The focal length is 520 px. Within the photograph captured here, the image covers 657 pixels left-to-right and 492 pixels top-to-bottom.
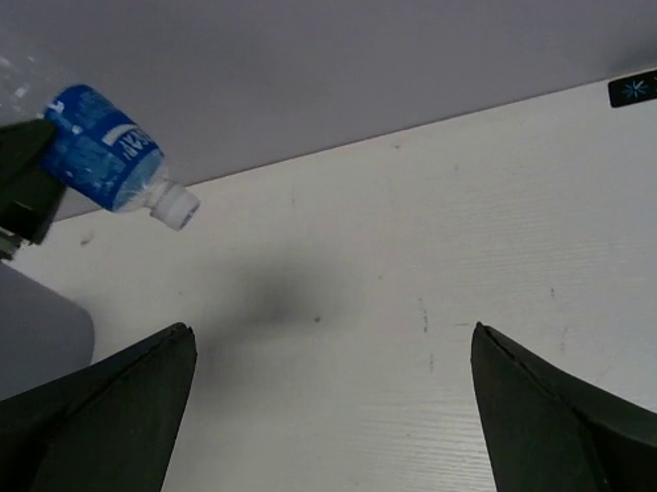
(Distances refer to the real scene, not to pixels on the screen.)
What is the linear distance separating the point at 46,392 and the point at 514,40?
466 millimetres

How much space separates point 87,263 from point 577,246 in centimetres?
65.7

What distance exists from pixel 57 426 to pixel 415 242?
0.424 metres

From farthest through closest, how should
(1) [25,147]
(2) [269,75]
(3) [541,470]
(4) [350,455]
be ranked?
(2) [269,75]
(4) [350,455]
(1) [25,147]
(3) [541,470]

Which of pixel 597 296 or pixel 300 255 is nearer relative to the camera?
pixel 597 296

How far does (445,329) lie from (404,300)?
0.164 ft

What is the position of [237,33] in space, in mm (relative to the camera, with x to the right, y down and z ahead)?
(-84, -198, 498)

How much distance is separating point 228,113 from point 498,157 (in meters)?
0.300

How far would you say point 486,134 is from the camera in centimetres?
50.6

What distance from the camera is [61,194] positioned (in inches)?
15.22

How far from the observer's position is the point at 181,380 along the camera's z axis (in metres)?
0.137

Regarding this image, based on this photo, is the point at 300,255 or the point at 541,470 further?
the point at 300,255

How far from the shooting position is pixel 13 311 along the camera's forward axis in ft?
1.771

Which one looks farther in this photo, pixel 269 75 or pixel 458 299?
pixel 269 75

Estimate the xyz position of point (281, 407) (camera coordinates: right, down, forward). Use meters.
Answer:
(-0.043, 0.149, 0.469)

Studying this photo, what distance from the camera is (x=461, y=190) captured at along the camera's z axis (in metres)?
0.488

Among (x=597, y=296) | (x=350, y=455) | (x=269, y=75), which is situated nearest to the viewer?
(x=597, y=296)

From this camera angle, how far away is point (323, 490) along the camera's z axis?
16.02 inches

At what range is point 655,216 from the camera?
1.253ft

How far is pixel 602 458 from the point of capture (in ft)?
0.224

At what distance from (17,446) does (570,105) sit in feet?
1.666

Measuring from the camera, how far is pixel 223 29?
498mm

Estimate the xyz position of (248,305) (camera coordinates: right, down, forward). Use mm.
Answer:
(-86, 65, 555)
